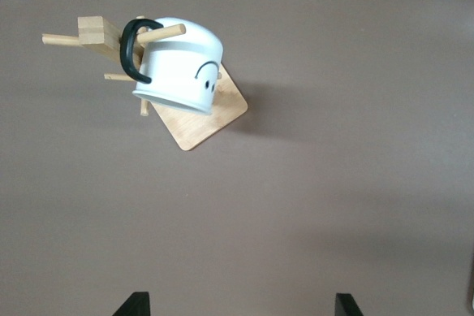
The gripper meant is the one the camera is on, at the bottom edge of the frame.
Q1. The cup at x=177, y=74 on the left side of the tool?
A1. Yes.

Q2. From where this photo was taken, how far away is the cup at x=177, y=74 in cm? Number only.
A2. 34.4

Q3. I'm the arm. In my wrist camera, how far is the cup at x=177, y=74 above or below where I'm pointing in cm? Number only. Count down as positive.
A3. -17.4

